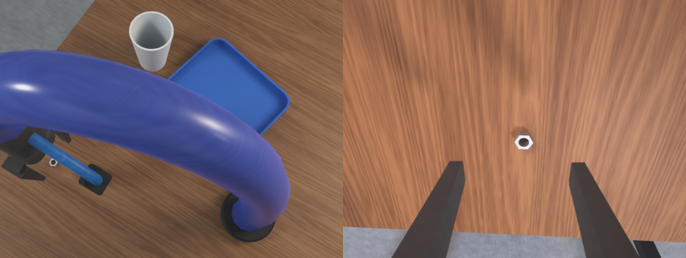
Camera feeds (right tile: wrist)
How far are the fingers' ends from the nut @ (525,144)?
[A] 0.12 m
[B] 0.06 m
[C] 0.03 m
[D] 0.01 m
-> [B]
